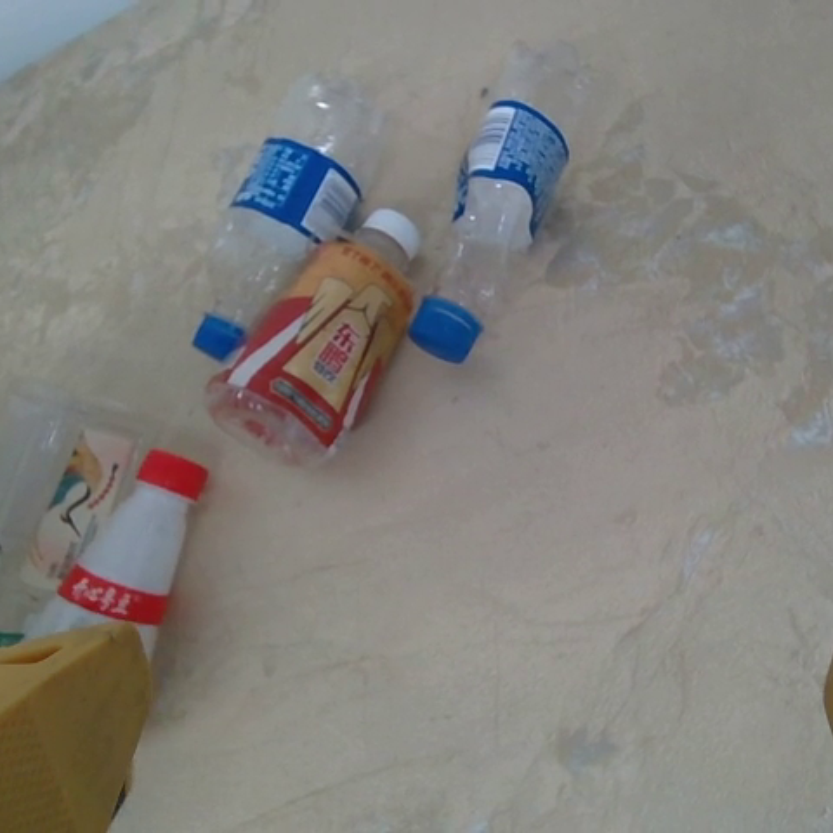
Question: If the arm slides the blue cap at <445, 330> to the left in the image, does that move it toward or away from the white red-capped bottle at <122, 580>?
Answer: Toward.

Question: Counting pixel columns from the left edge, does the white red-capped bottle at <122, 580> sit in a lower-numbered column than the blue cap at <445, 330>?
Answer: Yes.

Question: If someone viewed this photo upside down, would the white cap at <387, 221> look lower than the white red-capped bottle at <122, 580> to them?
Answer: Yes.

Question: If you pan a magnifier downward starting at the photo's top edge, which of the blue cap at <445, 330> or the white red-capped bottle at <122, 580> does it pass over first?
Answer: The blue cap.

